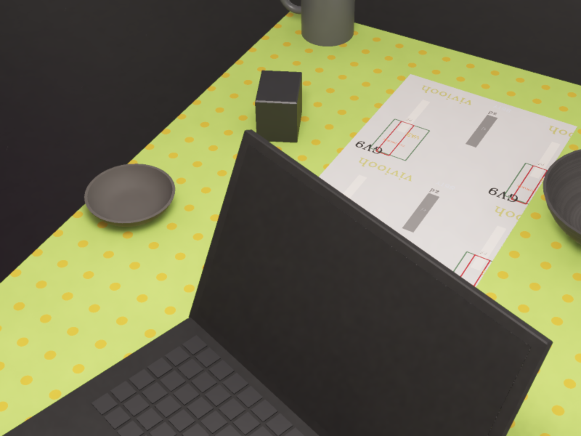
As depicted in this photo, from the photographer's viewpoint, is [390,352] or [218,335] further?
[218,335]

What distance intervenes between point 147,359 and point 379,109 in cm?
44.3

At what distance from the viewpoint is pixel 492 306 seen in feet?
2.16

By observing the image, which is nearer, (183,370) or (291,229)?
(291,229)

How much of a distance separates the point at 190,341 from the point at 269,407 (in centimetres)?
10.2

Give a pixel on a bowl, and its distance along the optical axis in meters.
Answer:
[130, 195], 1.023 meters

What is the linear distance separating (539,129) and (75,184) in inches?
63.99

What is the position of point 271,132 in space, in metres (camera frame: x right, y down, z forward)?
(-0.021, -0.095, 1.083)

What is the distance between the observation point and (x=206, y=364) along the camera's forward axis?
33.23 inches

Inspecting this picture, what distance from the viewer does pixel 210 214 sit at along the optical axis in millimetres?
1006

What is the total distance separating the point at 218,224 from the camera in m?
0.84

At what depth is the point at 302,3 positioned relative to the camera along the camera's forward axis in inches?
48.04

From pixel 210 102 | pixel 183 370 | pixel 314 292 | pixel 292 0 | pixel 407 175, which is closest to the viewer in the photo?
pixel 314 292

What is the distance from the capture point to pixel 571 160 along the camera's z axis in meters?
1.00

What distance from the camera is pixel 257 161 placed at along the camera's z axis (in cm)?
80.0

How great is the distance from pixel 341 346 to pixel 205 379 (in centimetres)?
13.9

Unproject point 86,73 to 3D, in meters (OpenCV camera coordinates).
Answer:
(-0.602, -0.428, 2.870)

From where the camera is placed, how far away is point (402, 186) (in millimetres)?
1034
